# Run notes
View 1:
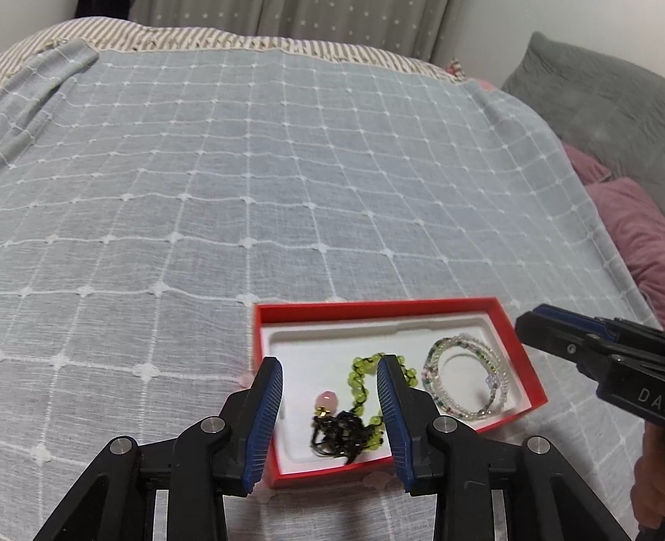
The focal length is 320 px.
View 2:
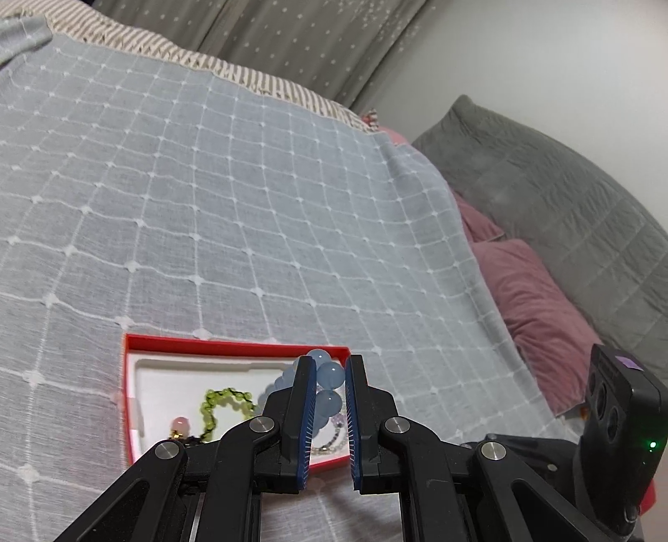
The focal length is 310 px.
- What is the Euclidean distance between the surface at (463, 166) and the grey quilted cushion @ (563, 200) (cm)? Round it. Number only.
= 52
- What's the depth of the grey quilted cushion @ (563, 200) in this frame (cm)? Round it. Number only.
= 96
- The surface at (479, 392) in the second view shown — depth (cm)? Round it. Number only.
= 44
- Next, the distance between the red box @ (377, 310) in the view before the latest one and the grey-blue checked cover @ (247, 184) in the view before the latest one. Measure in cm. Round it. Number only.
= 25
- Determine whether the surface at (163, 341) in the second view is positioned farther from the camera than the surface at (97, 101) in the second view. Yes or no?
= no
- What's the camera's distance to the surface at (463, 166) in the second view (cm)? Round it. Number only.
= 132
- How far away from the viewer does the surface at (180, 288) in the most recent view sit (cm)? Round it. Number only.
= 28
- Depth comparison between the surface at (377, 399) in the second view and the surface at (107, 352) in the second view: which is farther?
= surface at (107, 352) in the second view
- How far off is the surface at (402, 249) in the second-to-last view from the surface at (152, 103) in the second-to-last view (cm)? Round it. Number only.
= 56
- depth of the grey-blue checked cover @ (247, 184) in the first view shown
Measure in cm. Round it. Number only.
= 37
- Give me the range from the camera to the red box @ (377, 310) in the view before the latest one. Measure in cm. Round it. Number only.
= 19
